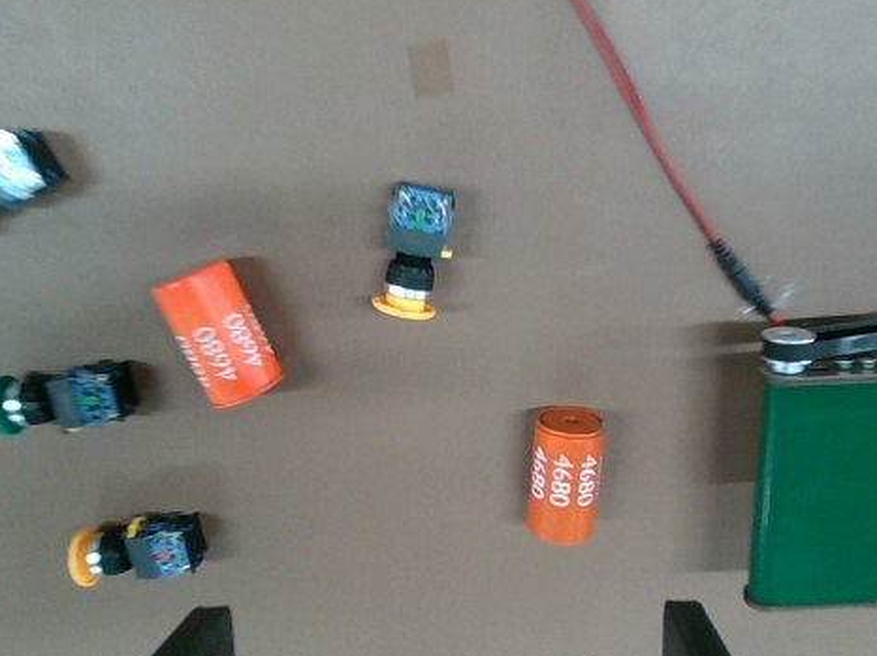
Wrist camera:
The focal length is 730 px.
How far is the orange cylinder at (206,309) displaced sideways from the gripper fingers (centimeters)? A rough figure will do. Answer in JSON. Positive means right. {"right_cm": -16}
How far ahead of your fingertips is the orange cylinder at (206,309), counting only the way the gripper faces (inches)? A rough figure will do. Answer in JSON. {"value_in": 10}
